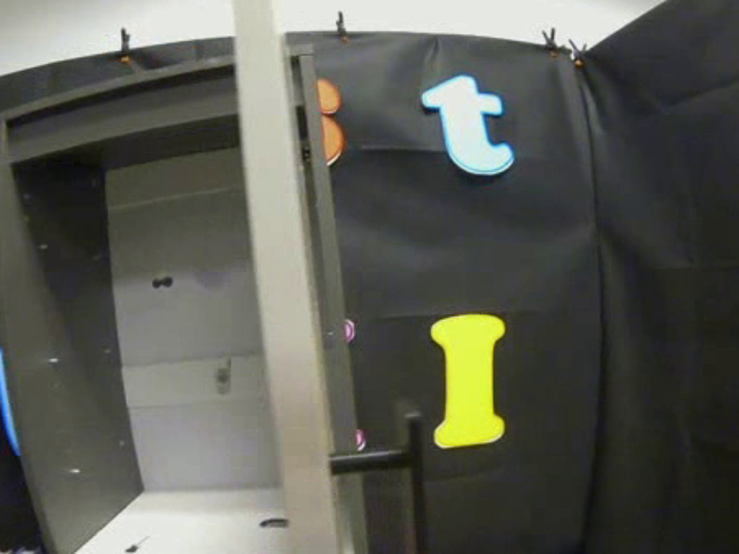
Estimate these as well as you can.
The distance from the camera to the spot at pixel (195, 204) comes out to 796 mm.
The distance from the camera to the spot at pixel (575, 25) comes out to 1207 mm.
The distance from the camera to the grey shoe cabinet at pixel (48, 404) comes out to 532 mm.
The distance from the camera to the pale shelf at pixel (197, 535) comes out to 558 mm.
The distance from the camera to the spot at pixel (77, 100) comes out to 502 mm.
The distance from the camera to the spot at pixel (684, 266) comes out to 912 mm.
